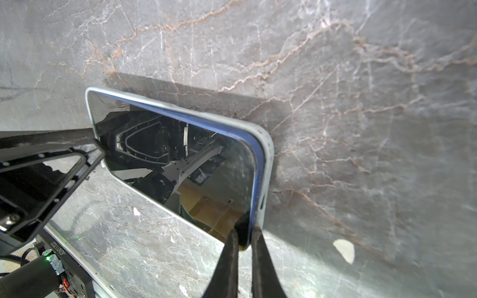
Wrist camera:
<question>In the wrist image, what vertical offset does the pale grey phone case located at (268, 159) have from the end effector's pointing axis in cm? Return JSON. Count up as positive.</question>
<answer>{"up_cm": 4.1}</answer>
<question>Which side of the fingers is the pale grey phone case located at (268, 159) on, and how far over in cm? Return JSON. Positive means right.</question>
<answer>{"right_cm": 1.4}</answer>
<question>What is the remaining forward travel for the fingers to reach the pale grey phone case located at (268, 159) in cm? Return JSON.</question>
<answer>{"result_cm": 1.3}</answer>
